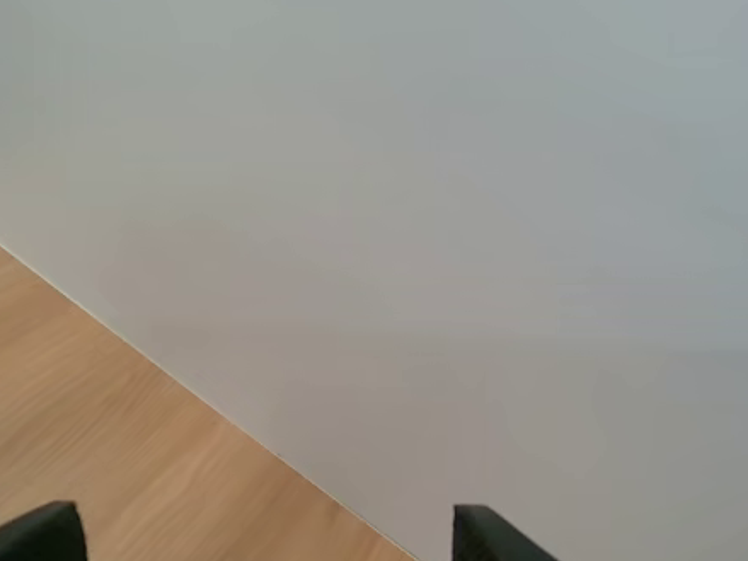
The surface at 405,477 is 87 millimetres above the table.
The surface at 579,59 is 428 millimetres above the table.
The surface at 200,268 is 152 millimetres above the table.
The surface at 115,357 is 0 millimetres above the table.
